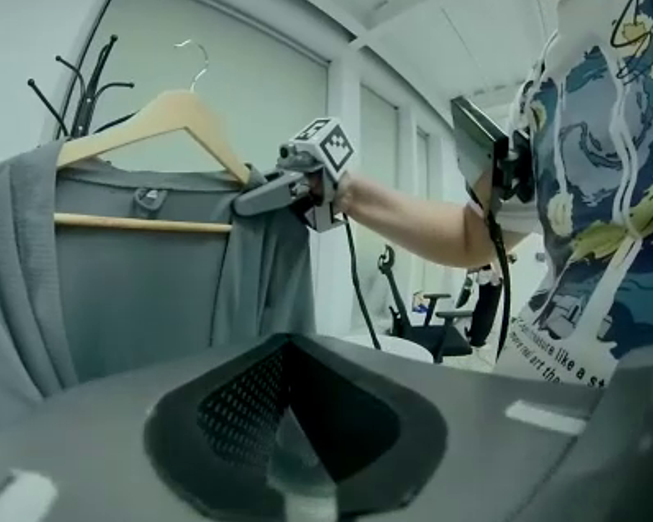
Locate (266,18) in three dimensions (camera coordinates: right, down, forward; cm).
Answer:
(-32.6, -149.3, 106.2)

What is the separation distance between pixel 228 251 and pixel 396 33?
2.255 meters

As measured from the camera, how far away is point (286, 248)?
0.364m

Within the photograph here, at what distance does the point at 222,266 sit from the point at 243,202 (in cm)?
8.2

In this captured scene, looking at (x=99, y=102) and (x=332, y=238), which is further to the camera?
(x=332, y=238)

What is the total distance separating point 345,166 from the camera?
33.7 cm

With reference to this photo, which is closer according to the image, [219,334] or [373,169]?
[219,334]

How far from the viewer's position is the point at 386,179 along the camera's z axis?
2171 millimetres

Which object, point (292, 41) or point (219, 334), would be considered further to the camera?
point (292, 41)

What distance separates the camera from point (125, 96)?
0.730 meters

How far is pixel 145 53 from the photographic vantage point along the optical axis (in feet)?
2.381

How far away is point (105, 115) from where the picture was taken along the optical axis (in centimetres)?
69.8

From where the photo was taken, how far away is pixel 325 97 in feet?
5.041

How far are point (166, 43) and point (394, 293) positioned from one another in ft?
7.016

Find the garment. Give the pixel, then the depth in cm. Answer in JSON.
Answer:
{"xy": [127, 293], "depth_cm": 20.3}

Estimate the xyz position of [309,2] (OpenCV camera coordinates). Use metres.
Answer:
(-0.049, -1.670, 1.092)

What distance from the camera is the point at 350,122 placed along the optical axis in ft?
5.028

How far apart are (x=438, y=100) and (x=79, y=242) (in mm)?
3149
